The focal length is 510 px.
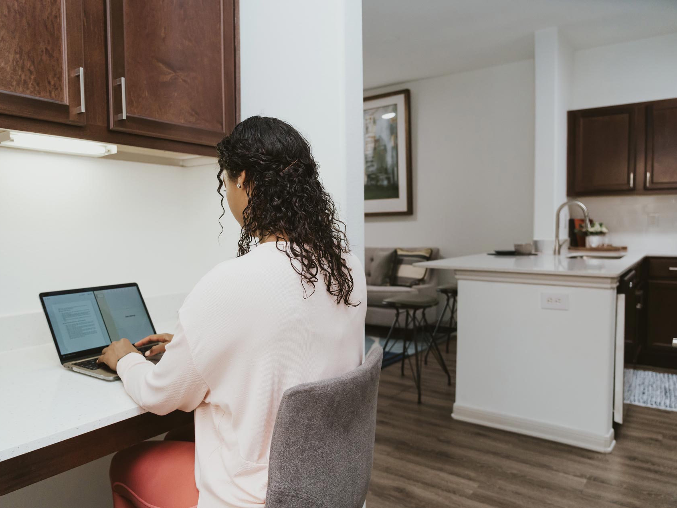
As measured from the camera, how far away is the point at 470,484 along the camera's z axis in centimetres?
234

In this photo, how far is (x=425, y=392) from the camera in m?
3.60

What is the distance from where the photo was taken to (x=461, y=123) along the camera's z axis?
564cm

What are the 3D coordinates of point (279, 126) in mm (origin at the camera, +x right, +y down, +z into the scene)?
(-123, -265, 1053)

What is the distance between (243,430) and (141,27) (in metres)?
1.14

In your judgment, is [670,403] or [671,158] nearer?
[670,403]

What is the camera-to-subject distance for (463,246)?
224 inches

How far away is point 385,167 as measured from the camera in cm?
609

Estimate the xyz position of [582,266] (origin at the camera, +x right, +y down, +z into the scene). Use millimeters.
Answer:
(1398, 71, 2956)

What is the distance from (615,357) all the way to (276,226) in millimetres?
2480

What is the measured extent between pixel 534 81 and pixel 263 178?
478 cm

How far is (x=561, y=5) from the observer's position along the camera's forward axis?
3.90 meters

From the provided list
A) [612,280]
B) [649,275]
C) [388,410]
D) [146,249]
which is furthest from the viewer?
[649,275]

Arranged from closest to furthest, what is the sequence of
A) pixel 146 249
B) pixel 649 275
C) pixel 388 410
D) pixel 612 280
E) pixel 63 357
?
1. pixel 63 357
2. pixel 146 249
3. pixel 612 280
4. pixel 388 410
5. pixel 649 275

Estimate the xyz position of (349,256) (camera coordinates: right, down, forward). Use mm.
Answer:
(24, 5, 1166)

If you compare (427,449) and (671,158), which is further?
(671,158)

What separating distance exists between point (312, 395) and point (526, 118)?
16.5 feet

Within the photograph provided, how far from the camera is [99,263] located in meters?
1.73

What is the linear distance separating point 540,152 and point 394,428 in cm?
290

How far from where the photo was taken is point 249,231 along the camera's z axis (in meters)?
1.06

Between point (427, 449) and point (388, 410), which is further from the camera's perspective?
point (388, 410)

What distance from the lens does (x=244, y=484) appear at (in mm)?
962

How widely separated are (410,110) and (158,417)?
17.7 feet
